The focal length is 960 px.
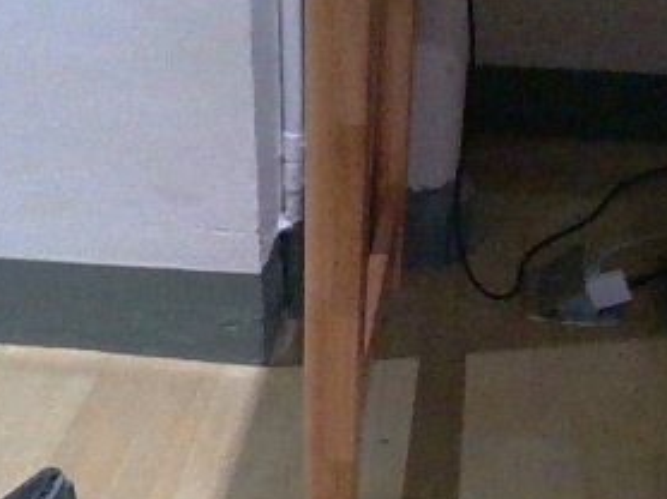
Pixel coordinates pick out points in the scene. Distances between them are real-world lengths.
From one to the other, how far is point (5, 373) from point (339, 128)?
1.981 ft

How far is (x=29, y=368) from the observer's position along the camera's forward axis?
102.1cm

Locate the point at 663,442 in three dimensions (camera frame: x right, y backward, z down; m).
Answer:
(0.325, -0.920, 0.190)

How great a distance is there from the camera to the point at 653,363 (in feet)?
3.425

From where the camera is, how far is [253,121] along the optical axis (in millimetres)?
876

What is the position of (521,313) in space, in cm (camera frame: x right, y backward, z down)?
(22.3, -112.5, 7.6)

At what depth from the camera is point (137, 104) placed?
0.878 m

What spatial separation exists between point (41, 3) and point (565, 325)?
653 millimetres

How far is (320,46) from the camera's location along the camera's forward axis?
540mm

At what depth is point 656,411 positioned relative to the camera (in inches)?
37.99

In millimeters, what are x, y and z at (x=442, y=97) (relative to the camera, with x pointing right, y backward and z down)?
(121, -1064, -166)

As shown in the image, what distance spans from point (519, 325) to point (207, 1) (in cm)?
51.7

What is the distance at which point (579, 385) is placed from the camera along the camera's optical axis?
1.005m

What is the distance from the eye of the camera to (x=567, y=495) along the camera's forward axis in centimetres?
84.8

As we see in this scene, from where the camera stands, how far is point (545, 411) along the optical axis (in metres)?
0.959

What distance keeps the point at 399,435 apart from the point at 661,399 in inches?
11.36

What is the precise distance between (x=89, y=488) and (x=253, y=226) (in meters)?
0.285
